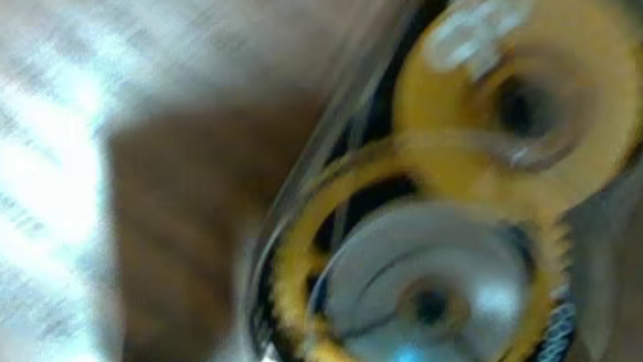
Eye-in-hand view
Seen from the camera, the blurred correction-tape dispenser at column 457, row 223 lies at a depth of 3.1 in.
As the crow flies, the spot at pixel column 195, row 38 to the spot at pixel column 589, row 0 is 1.9 in.
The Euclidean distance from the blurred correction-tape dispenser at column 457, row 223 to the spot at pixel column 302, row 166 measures 0.9 in.
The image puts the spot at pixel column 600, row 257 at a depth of 3.4 in.
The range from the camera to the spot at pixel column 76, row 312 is 3.6 in.
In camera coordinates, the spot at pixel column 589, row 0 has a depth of 2.9 in.
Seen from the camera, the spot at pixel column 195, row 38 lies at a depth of 3.1 in.
